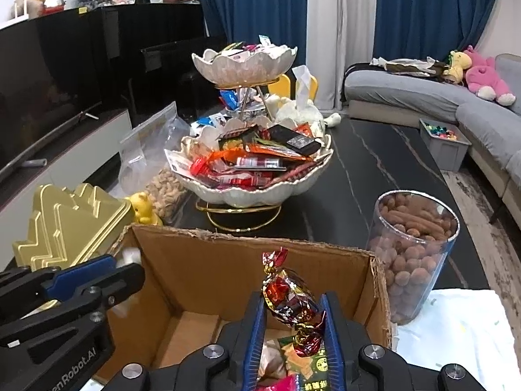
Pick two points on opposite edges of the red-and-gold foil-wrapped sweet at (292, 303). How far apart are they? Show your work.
Real size: about 5.2 cm
Edges: (263, 254), (319, 348)
Size in pixels = sqrt((319 - 263)^2 + (348 - 254)^2) = 109 px
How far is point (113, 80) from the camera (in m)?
1.272
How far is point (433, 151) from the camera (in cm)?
139.4
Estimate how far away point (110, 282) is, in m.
0.125
